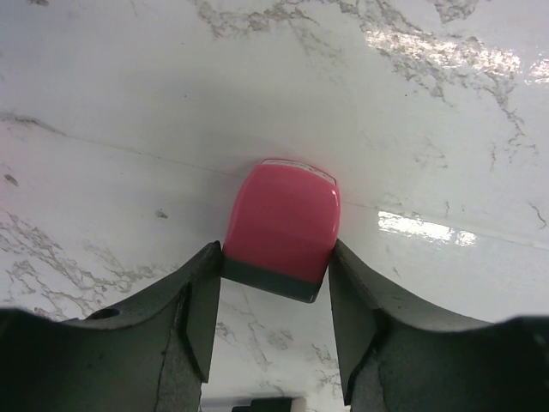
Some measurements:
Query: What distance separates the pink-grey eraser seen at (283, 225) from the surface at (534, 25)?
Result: approx 0.114 m
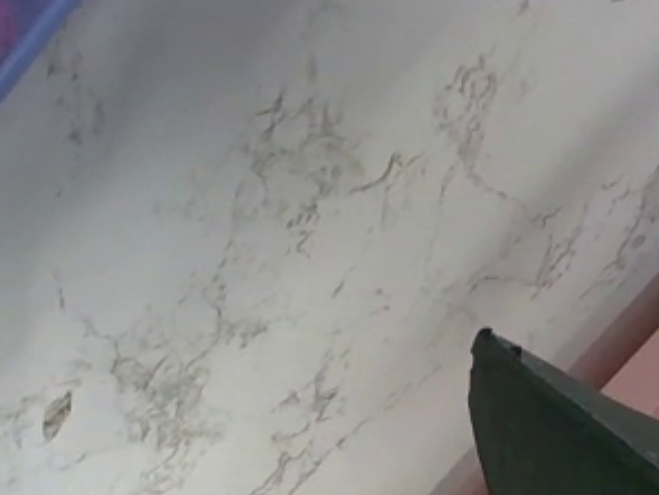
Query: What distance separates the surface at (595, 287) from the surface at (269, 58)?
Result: approx 0.139 m
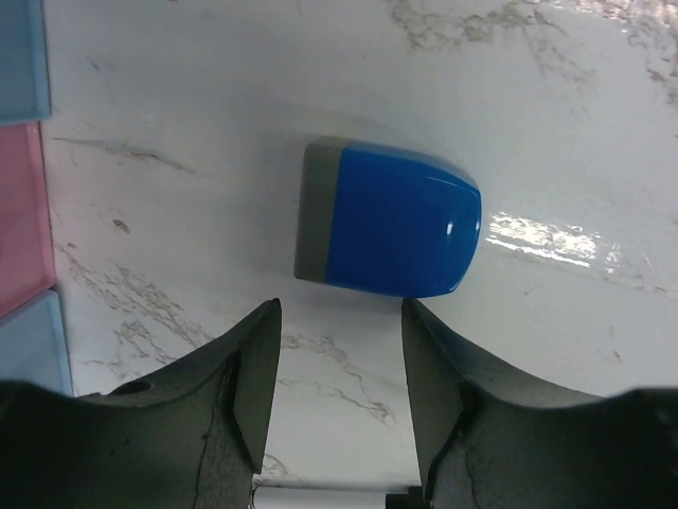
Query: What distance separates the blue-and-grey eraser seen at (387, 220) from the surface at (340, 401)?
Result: approx 0.095 m
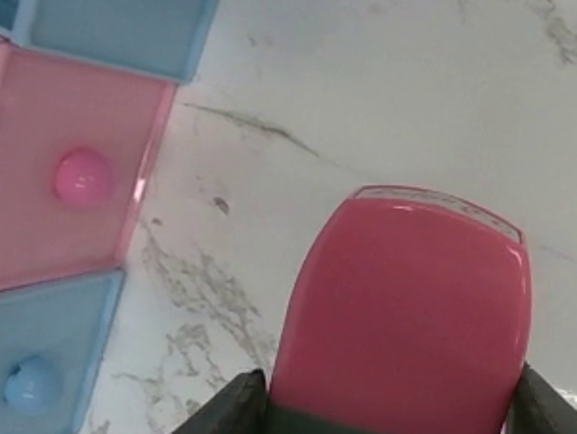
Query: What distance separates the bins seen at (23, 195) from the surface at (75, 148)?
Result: approx 0.023 m
